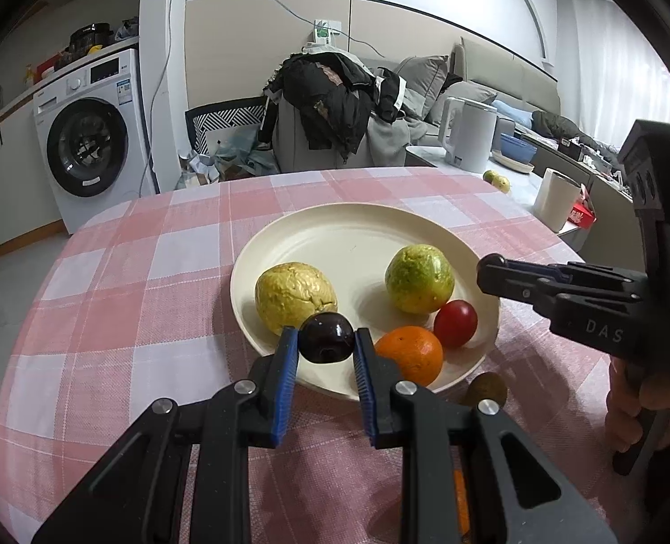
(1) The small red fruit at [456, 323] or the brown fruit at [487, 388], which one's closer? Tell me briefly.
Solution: The brown fruit, it seems.
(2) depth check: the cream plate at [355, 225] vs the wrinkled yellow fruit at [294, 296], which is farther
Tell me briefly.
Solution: The cream plate, it's more distant.
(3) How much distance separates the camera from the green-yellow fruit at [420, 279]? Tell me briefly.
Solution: Approximately 7.8 inches.
